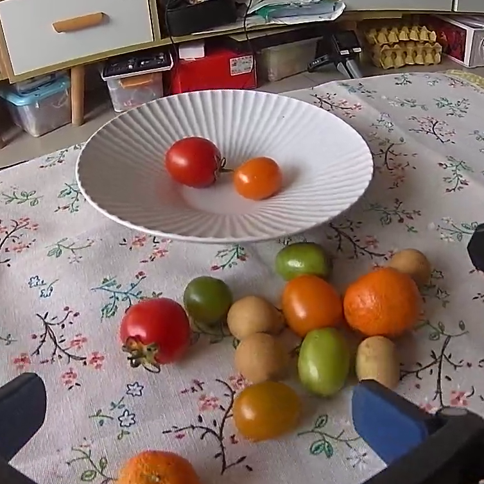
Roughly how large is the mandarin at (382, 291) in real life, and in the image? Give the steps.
Actual size ≈ 3.5 cm
Edges: (382, 267), (382, 335)
Apparent size = 335 − 267 = 68 px
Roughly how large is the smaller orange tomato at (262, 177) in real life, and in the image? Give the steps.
Actual size ≈ 3.5 cm
Edges: (233, 185), (281, 173)
Apparent size = √((281 − 233)² + (185 − 173)²) = 49 px
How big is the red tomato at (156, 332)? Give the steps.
Actual size ≈ 3.7 cm
Edges: (123, 348), (187, 318)
Apparent size = √((187 − 123)² + (348 − 318)²) = 71 px
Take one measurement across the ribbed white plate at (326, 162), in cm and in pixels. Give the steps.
Actual size ≈ 20.7 cm
Edges: (77, 166), (372, 166)
Apparent size = 372 − 77 = 295 px
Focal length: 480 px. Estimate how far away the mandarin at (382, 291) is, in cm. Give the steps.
Distance = focal length × actual size / apparent size = 480 × 3.5 / 68 = 24.7 cm
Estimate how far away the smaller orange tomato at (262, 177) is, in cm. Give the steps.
Distance = focal length × actual size / apparent size = 480 × 3.5 / 49 = 34.3 cm
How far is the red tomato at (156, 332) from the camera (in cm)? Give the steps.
Distance = focal length × actual size / apparent size = 480 × 3.7 / 71 = 25.0 cm
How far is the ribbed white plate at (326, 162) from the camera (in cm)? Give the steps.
Distance = focal length × actual size / apparent size = 480 × 20.7 / 295 = 33.7 cm
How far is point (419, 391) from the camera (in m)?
0.225
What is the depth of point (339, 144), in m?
0.347
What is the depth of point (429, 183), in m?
0.345
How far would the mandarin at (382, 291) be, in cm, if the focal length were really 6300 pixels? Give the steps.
Distance = focal length × actual size / apparent size = 6300 × 3.5 / 68 = 324.3 cm
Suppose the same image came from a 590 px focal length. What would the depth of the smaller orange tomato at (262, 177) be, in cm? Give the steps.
Distance = focal length × actual size / apparent size = 590 × 3.5 / 49 = 42.1 cm
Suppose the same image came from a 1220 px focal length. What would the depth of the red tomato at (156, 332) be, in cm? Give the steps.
Distance = focal length × actual size / apparent size = 1220 × 3.7 / 71 = 63.6 cm
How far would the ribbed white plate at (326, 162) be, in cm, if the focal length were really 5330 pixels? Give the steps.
Distance = focal length × actual size / apparent size = 5330 × 20.7 / 295 = 374.0 cm
